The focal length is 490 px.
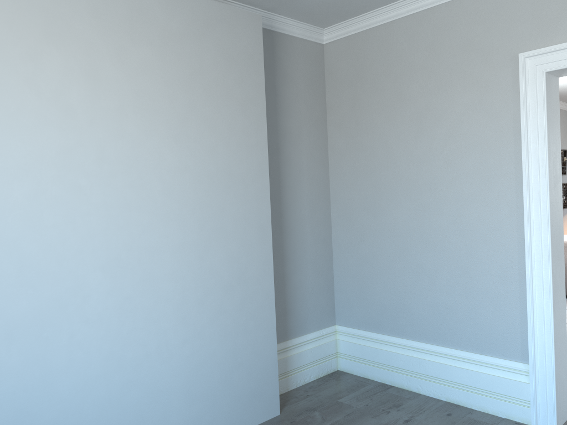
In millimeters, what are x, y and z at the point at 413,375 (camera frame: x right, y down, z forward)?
(926, 1181, 3488)

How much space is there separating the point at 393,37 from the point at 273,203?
1470 mm

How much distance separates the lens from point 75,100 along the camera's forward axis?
2.34 metres

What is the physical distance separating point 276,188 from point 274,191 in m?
0.02

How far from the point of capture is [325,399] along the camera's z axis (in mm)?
3421

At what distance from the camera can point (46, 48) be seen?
2249 millimetres

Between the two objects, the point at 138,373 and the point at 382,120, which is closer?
the point at 138,373

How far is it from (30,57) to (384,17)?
2.39 meters

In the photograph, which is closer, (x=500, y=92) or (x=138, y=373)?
(x=138, y=373)

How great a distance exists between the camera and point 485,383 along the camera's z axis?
10.2 ft

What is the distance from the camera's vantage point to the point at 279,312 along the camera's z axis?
3.61 metres

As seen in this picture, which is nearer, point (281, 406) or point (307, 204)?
point (281, 406)

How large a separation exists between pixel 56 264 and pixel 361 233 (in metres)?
2.26

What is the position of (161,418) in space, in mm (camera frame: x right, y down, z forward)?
(-653, 1117, 2626)

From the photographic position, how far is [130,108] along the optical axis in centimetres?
253

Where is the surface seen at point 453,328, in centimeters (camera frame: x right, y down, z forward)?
(114, 80, 329)

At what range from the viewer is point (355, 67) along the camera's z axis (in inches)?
149

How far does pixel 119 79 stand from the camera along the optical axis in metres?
2.49

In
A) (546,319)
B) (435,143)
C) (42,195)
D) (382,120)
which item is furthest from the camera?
(382,120)

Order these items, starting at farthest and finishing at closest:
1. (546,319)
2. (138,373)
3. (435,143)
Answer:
(435,143) > (546,319) > (138,373)

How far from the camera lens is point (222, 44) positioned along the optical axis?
9.65 feet

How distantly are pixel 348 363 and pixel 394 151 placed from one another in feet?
5.61

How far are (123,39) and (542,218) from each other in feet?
8.25
